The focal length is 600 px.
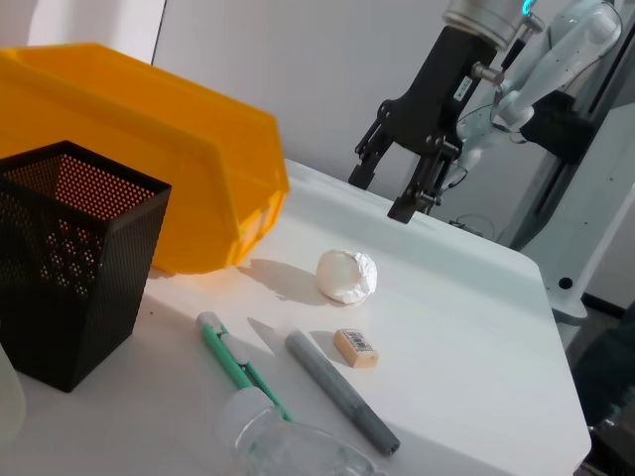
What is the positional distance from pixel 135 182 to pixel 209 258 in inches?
4.29

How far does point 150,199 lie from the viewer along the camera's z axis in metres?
0.333

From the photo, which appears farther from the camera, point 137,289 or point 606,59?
point 606,59

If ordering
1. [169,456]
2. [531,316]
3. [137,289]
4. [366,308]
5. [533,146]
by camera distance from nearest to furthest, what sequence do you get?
[169,456], [137,289], [366,308], [531,316], [533,146]

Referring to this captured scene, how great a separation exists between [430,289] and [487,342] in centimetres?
8.6

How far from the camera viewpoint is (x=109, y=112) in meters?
0.427

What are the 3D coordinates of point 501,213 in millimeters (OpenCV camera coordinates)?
(722, -102, 2299)

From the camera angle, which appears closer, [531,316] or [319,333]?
[319,333]

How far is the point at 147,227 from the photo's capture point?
34.6 cm

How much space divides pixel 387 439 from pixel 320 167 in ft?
1.882

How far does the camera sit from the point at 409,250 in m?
0.698

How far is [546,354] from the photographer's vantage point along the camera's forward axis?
1.908 feet

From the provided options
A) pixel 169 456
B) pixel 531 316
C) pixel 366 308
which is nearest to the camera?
pixel 169 456

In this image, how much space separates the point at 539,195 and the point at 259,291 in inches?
70.23

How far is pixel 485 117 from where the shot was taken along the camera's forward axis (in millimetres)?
1909

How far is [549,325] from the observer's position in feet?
2.104

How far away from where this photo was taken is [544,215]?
205.0 cm

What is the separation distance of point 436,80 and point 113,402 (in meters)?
0.342

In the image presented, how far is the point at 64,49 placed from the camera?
19.85 inches

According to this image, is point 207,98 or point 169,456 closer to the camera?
point 169,456

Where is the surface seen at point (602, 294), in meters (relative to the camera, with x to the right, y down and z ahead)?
(1.331, 0.244, 2.783)

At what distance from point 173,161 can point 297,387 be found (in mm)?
181

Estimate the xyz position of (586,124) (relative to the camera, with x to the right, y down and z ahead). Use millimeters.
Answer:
(868, -366, 1920)
